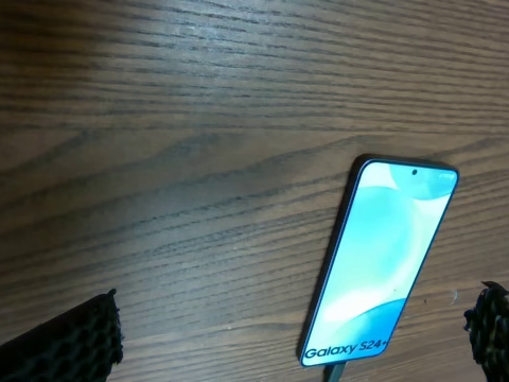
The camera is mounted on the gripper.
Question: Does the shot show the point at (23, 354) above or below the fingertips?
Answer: below

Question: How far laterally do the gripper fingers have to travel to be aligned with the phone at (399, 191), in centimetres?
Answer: right 7 centimetres

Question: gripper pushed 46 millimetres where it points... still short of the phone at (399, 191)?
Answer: yes

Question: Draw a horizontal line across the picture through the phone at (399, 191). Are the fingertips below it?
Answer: yes

